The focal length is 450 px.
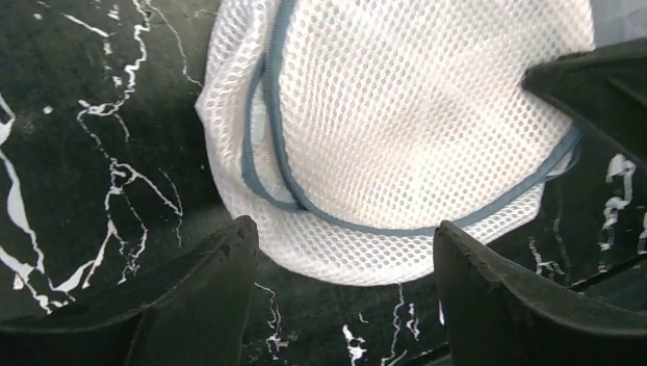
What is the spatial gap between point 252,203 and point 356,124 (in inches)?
2.29

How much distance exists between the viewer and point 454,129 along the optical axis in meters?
0.22

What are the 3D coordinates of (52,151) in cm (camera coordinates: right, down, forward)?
(-12.2, -1.4, 20.8)

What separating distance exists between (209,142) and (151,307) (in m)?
0.11

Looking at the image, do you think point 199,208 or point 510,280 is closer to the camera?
point 510,280

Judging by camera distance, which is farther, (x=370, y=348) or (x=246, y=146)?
(x=370, y=348)

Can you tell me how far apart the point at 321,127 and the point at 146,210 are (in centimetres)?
9.9

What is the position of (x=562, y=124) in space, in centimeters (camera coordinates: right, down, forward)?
(12.2, -3.0, 22.1)

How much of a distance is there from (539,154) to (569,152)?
0.02m

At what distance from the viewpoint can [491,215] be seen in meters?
0.24

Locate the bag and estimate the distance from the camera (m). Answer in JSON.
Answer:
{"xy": [397, 98], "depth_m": 0.206}

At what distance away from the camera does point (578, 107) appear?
0.672 feet

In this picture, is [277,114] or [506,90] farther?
[506,90]

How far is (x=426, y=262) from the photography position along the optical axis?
233 millimetres

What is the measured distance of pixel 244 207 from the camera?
200 mm

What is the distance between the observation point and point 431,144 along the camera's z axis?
0.736 ft

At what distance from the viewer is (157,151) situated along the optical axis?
22.0cm

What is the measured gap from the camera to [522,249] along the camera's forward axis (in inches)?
11.57
